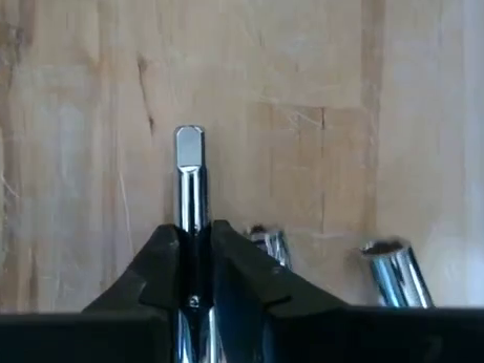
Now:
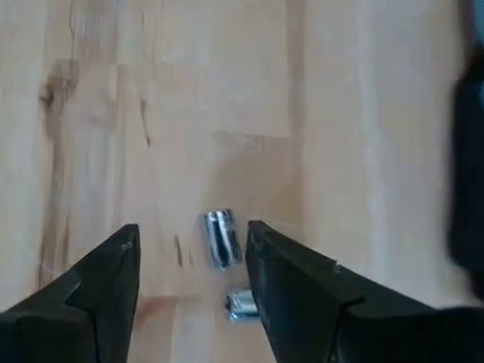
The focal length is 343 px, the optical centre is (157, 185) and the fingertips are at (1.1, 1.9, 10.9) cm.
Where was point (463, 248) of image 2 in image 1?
out of view
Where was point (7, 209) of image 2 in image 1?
out of view
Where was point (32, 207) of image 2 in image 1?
out of view
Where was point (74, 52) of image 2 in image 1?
out of view
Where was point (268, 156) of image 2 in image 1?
[329, 137]
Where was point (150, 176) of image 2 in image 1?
[157, 179]
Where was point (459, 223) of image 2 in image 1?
out of view
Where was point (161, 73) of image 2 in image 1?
[168, 15]
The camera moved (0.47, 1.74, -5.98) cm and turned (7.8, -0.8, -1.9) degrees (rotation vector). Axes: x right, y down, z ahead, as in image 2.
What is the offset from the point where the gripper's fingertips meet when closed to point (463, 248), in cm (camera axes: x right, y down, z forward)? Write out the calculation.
Match in image 1: out of view, so can't triangulate
Estimated depth ≈ 18.0 cm
Right of the camera ≈ 16.3 cm
Down from the camera ≈ 3.4 cm
Offset = (right, down, depth) - fingertips = (16.3, 3.4, 18.0) - (1.1, 1.9, 10.9) = (15.2, 1.5, 7.1) cm
Between the fingers? no
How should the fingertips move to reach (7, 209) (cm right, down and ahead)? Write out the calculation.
Match in image 1: out of view, so can't triangulate
Estimated depth ≈ 15.8 cm
Right of the camera = (x - centre x) * depth / focal length = (7 - 157) * 15.8 / 343 = -6.9 cm
Down from the camera = (y - centre y) * depth / focal length = (209 - 185) * 15.8 / 343 = 1.1 cm
Offset = (right, down, depth) - fingertips = (-6.9, 1.1, 15.8) - (1.1, 1.9, 10.9) = (-8.0, -0.8, 4.9) cm
Between the fingers? no
